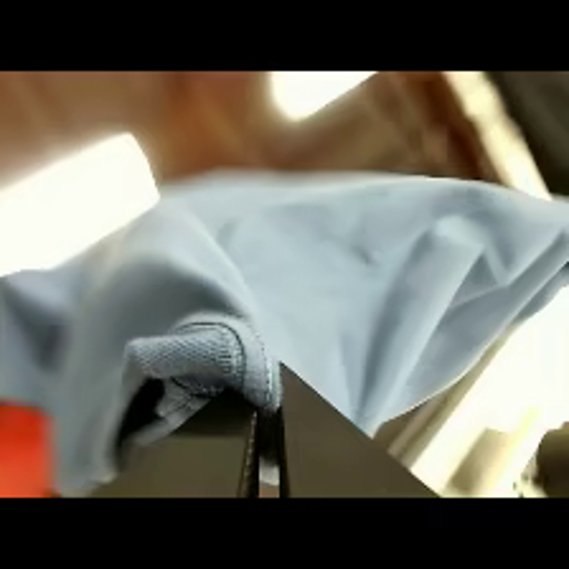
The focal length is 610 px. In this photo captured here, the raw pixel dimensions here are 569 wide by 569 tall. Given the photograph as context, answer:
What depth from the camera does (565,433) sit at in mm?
725

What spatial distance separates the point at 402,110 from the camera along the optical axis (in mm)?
695

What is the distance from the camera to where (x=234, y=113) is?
0.569 metres

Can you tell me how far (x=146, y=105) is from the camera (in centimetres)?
51.4

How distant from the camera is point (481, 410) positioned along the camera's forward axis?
0.705 meters

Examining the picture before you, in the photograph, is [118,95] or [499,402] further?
[499,402]

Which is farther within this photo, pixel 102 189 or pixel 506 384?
pixel 506 384

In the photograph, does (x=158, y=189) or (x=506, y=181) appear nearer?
(x=158, y=189)

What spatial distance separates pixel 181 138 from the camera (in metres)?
0.534

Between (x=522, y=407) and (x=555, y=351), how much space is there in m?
0.106

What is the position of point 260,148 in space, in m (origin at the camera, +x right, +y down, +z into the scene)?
(-0.005, -0.138, 0.578)

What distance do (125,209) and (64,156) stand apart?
0.061m

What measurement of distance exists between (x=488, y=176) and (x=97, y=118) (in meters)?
0.492

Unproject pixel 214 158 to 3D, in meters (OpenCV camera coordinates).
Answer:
(-0.045, -0.122, 0.549)

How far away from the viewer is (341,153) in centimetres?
63.3

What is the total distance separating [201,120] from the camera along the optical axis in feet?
1.800

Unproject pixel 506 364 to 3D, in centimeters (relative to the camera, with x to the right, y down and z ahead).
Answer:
(29.4, 8.5, 74.2)

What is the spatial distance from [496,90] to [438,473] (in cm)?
48.9

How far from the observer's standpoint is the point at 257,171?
0.572m

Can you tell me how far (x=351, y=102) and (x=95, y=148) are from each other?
29.3 cm

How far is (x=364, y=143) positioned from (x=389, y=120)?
0.053 metres
